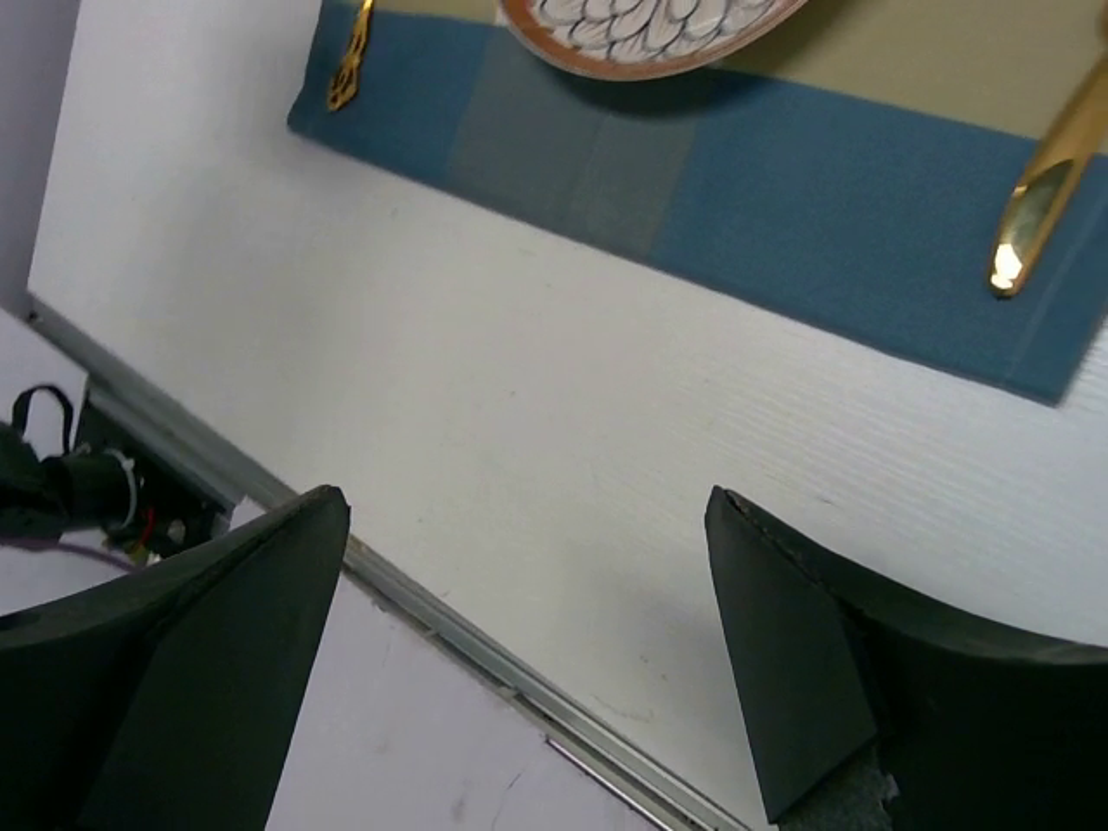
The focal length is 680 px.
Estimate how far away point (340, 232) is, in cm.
44.8
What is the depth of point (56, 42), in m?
0.646
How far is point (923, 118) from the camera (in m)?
0.276
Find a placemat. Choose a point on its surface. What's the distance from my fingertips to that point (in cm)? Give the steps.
Where the fingertips would meet: pixel (525, 501), depth ≈ 14.9 cm
Placemat: pixel (833, 208), depth ≈ 29.4 cm
Forward = object depth - fingertip depth = 29.4 - 14.9 = 14.5 cm
Right of the fingertips ≈ 12.8 cm
Down from the fingertips ≈ -11.2 cm
Straight-line distance = sqrt(forward^2 + right^2 + down^2) = sqrt(14.5^2 + 12.8^2 + (-11.2)^2) = 22.4 cm
